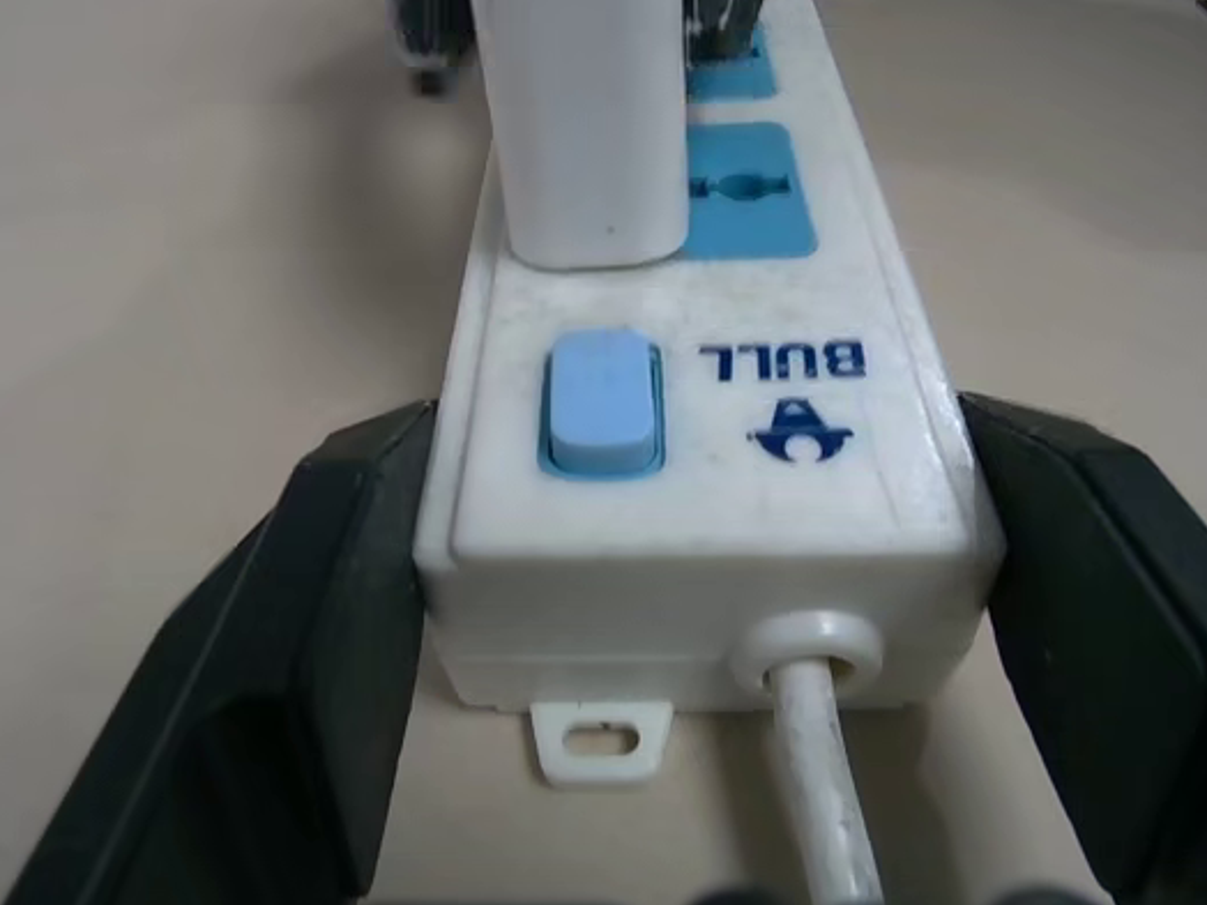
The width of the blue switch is 1.2 cm.
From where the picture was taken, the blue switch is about 9.1 cm away.
